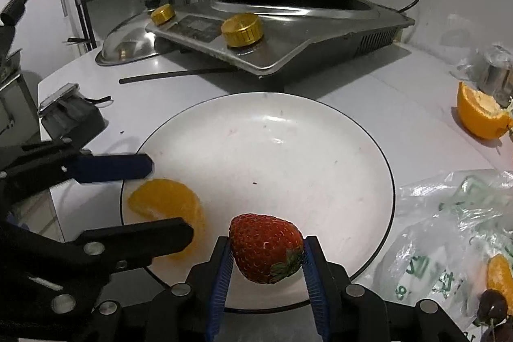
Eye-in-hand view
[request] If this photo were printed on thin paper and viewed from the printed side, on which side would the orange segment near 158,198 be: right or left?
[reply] left
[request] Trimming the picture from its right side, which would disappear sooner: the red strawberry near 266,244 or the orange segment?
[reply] the red strawberry
